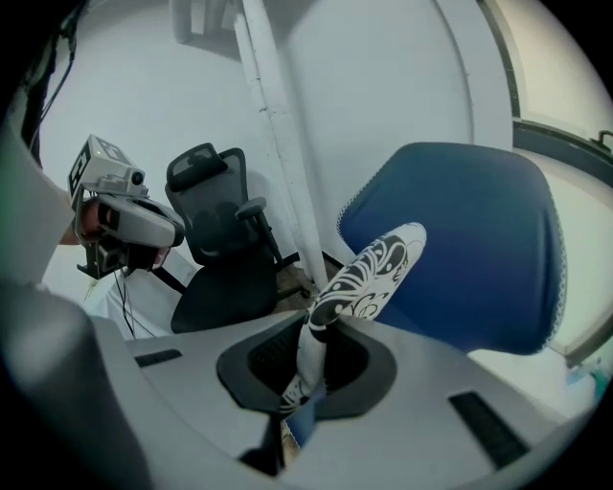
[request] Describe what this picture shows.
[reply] A wide-angle view from a gripper shows a black office chair and a blue seat back near a white wall, with a black-and-white patterned object in front and another handheld device at the left.
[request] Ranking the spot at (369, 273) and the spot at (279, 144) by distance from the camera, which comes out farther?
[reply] The spot at (279, 144).
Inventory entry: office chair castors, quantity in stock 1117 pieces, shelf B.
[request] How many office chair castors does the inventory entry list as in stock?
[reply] The entry lists 1117 pieces in stock.
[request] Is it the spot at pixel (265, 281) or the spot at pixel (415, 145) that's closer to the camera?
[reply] The spot at pixel (415, 145).
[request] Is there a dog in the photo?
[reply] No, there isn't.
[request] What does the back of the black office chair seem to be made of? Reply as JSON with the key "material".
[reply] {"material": "mesh"}
